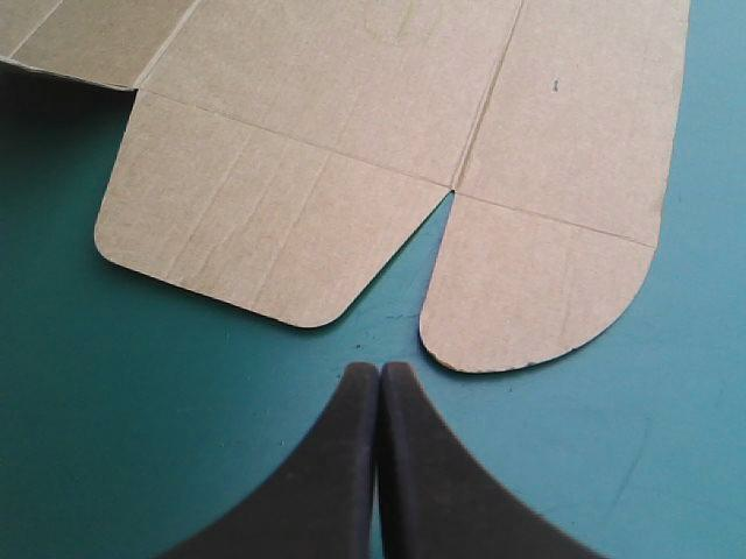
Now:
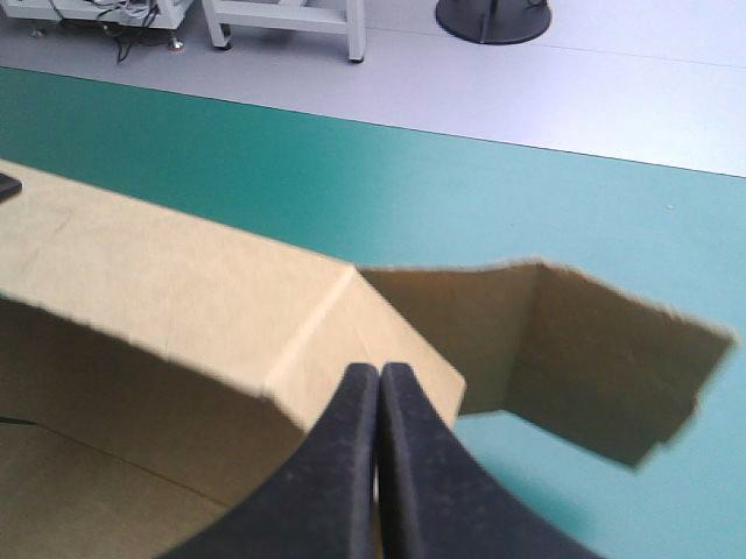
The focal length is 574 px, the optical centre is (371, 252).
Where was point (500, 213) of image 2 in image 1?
out of view
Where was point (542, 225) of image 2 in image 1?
out of view
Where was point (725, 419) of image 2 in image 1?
out of view
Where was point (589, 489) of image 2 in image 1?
out of view
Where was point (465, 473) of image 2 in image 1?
on the gripper
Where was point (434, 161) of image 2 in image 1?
out of view
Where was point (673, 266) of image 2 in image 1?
out of view
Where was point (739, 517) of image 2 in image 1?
out of view
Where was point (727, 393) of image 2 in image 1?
out of view
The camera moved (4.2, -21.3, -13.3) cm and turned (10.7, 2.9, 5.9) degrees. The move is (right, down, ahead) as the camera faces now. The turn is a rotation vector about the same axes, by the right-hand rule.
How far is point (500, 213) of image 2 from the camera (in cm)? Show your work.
Match in image 1: out of view, so can't triangulate
Depth by eye: about 67.8 cm
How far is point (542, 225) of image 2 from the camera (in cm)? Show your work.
Match in image 1: out of view, so can't triangulate
Depth by eye: about 66.5 cm
